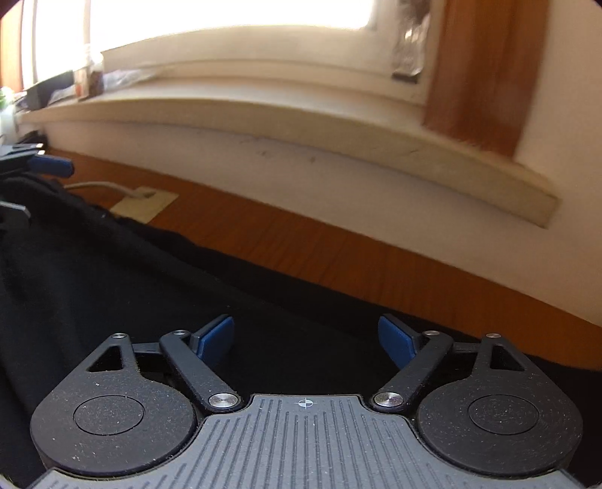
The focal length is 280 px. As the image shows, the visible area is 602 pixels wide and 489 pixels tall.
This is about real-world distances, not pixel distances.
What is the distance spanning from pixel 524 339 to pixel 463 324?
0.06 meters

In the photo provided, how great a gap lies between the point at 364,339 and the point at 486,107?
16.4 centimetres

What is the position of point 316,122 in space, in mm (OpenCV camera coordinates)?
(7, -88, 167)

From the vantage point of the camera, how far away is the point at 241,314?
13.6cm

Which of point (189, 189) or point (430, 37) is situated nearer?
point (430, 37)

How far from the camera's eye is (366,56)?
22.7cm

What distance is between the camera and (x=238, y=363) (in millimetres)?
118

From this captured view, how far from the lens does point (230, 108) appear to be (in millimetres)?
182

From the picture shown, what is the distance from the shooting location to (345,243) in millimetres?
225

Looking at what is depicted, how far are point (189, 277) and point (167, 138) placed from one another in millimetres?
212

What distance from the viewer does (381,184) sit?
0.701 ft

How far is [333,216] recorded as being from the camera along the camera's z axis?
0.818ft

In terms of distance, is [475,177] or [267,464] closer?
[267,464]

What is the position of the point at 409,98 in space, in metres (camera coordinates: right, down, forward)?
(0.104, -0.159, 0.232)

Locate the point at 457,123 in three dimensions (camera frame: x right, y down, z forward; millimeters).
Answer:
(100, -89, 150)

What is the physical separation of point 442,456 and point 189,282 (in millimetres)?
143

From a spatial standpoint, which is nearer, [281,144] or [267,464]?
[267,464]

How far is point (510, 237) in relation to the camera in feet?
0.61

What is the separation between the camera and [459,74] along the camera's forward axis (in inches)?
5.15

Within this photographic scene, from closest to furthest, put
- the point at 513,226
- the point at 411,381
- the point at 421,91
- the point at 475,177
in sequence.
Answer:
the point at 411,381 < the point at 475,177 < the point at 513,226 < the point at 421,91

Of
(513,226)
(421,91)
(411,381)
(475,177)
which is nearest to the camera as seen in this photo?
(411,381)

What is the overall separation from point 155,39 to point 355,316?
0.47 meters

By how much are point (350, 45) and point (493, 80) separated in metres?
0.17
